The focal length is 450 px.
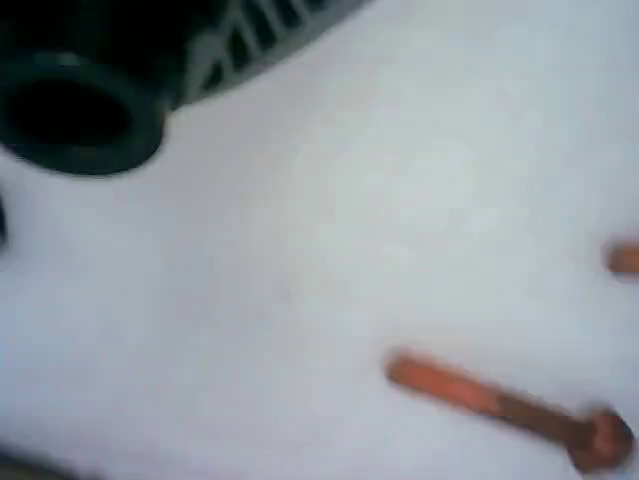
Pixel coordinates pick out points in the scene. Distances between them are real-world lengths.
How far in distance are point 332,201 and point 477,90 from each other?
0.048 m

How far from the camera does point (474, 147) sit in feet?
0.415

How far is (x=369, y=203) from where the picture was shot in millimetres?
129

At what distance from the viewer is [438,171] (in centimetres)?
12.6

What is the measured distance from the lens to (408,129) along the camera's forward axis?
0.123 m

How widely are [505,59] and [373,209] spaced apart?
51 mm

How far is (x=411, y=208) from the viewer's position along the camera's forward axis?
13.0 cm

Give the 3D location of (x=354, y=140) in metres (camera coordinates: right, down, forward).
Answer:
(0.011, -0.025, 0.123)

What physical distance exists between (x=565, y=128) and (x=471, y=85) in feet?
0.102

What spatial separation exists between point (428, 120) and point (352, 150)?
2.2cm

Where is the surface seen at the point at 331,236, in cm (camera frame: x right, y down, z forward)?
(0.5, 0.1, 13.2)

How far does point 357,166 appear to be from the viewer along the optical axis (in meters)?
0.125

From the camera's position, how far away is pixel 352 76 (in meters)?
0.116

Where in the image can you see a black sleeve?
(79, 112)

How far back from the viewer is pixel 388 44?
11.3cm
